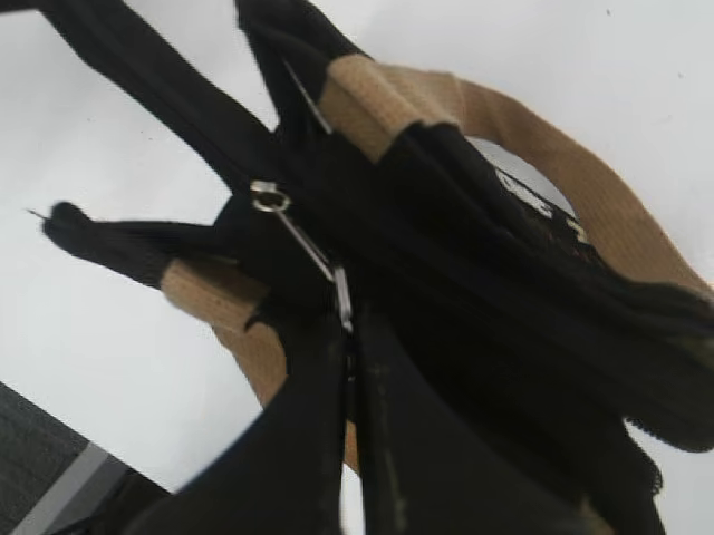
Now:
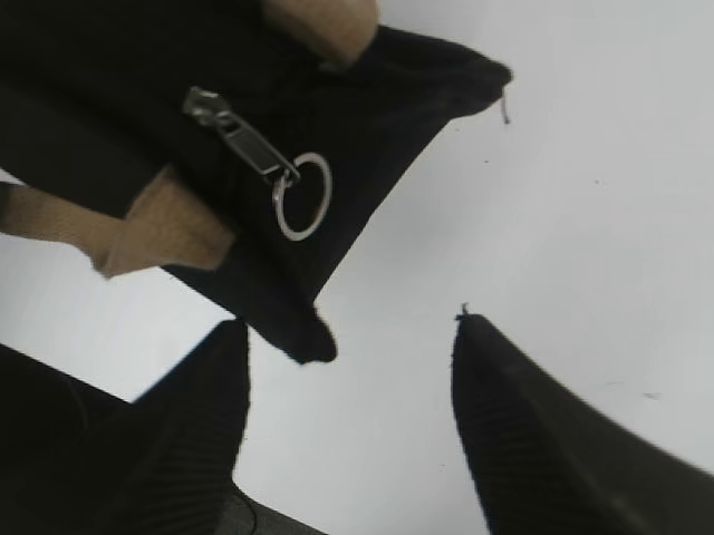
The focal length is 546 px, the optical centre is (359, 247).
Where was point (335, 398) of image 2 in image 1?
out of view
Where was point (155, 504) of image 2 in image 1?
on the gripper
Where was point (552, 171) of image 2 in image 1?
out of view
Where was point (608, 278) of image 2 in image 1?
out of view
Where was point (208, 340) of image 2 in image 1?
on the gripper
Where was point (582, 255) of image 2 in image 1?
out of view
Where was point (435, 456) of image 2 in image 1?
out of view
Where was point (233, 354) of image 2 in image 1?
on the gripper
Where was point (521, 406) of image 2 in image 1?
on the gripper
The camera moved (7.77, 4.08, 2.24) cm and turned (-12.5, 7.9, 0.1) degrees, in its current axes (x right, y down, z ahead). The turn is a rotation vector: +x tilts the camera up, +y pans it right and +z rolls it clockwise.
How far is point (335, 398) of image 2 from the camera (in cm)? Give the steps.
Match in image 1: out of view, so can't triangulate
Depth by eye ≈ 34.2 cm
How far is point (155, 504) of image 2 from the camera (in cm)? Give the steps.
Match in image 1: it moves with the camera, so can't triangulate
Depth by eye ≈ 6.5 cm
